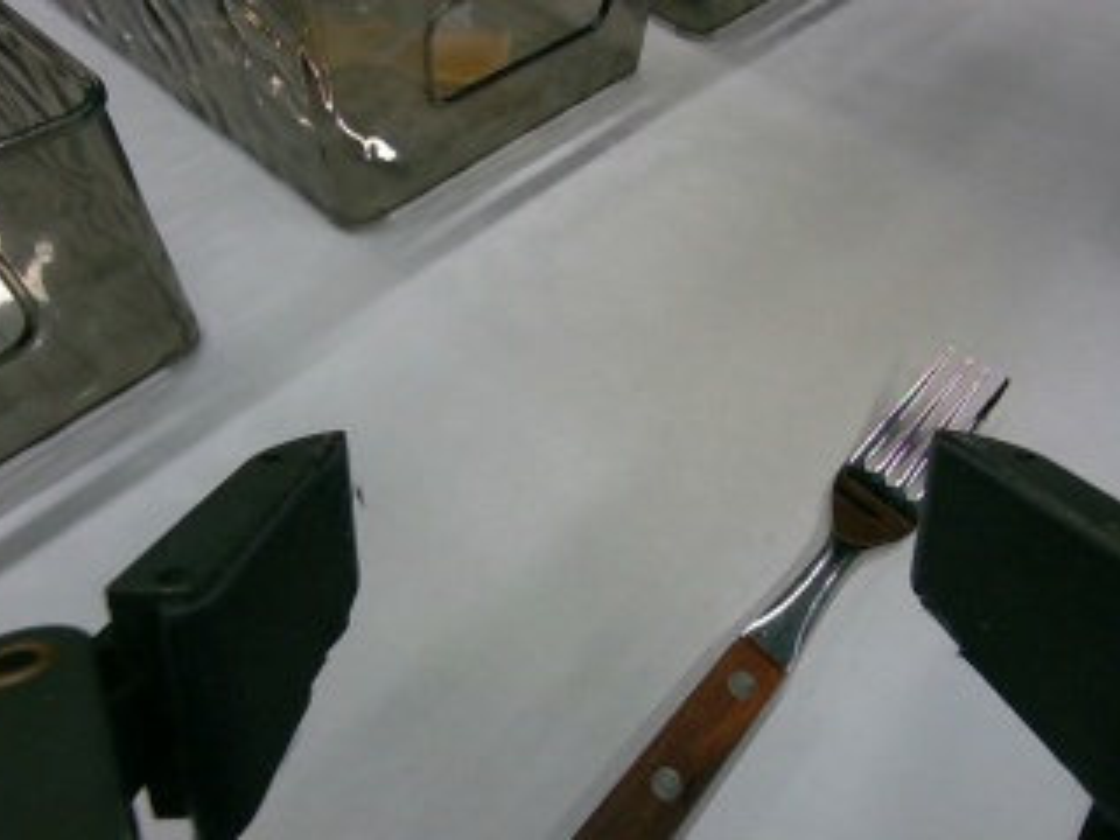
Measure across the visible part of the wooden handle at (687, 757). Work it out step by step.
Real span ≈ 1.3 cm
Endpoints: (659, 735), (711, 777)
Span in the image = sqrt((711 - 659)^2 + (777 - 735)^2) = 67 px
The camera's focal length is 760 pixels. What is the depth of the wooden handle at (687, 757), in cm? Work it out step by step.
Distance = focal length * real span / span in the image = 760 * 1.3 / 67 = 14.7 cm
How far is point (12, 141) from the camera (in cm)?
14.0
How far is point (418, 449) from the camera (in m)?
0.200
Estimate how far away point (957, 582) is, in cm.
9.0
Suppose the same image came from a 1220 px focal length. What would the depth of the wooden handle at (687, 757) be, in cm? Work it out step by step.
Distance = focal length * real span / span in the image = 1220 * 1.3 / 67 = 23.7 cm
